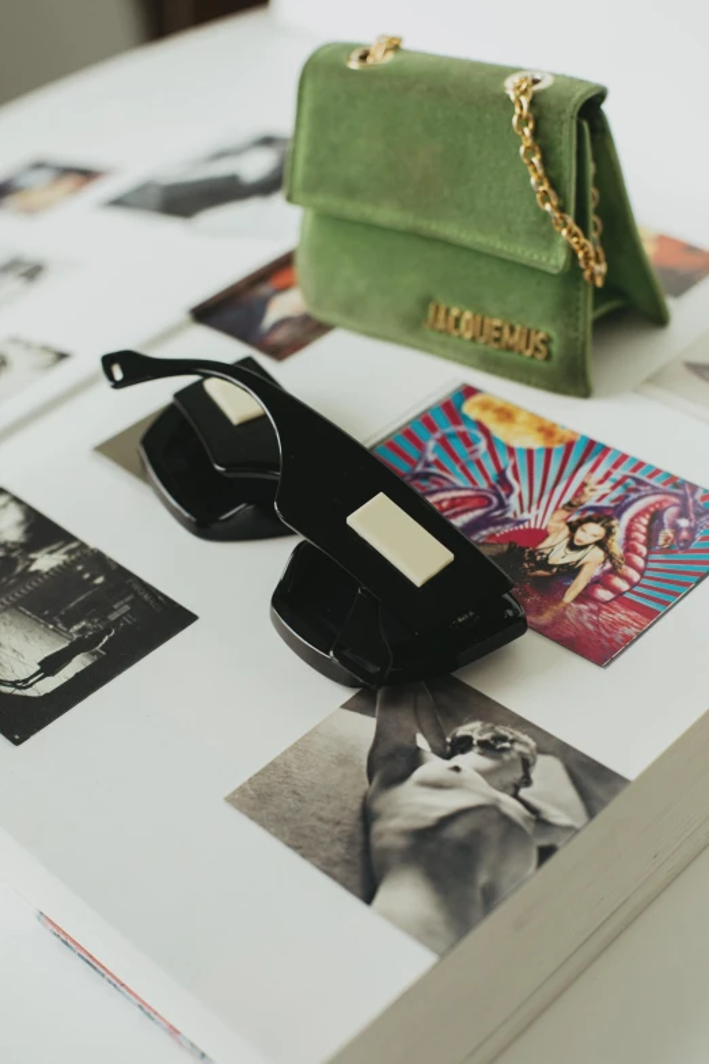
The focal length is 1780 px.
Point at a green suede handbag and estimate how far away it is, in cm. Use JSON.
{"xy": [463, 209], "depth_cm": 68.1}
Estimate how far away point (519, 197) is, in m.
0.665
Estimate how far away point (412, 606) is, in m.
0.580
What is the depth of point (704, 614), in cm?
59.7
